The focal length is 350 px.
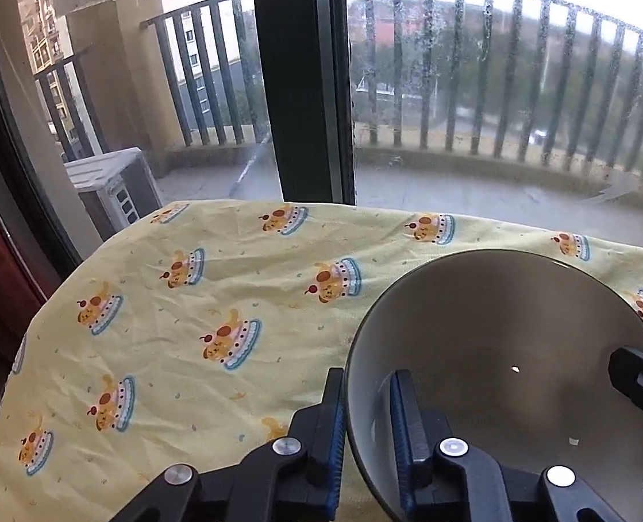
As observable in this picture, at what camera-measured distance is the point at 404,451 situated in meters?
0.073

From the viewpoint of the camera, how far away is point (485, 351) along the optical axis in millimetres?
140

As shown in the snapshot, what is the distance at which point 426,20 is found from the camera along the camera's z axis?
1.034 ft

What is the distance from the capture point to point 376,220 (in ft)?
0.867

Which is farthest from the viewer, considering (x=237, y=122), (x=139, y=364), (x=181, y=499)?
(x=237, y=122)

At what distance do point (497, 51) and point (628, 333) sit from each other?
13.72 inches

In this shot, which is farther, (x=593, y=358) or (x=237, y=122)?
(x=237, y=122)

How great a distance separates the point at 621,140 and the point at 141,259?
54.8 cm

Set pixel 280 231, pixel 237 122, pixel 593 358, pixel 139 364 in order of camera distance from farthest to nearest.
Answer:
pixel 237 122 > pixel 280 231 > pixel 139 364 > pixel 593 358

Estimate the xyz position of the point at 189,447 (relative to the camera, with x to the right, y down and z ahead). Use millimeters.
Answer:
(-70, 92, 153)

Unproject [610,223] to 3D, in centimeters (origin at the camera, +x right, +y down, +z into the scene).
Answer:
(41.8, -6.6, 38.9)

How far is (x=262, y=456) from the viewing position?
7.2cm

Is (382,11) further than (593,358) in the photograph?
Yes

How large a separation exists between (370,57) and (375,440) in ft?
1.319

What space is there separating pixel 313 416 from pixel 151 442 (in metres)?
0.122

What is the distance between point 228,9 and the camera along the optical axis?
4.830ft

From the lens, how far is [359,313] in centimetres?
20.3

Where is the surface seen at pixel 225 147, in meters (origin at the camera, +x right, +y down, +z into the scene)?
(-0.612, -0.713, 2.086)

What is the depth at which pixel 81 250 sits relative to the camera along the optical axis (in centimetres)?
88.3

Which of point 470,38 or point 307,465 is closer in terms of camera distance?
point 307,465

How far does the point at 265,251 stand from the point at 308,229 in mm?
38

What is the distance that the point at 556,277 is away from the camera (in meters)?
0.127
